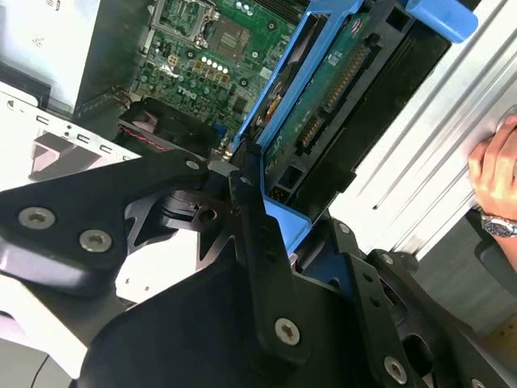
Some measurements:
Camera-to-square chip at (230, 38) range?
Answer:
38.9 cm
Teleop here, how wide is the square chip at (230, 38) so I can set the jaws?
Answer:
4.1 cm
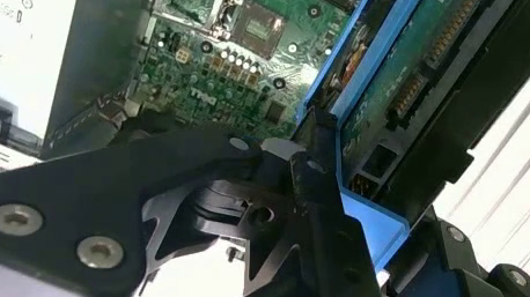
Camera-to-green circuit board at (247, 81) range?
Answer:
44.0 cm
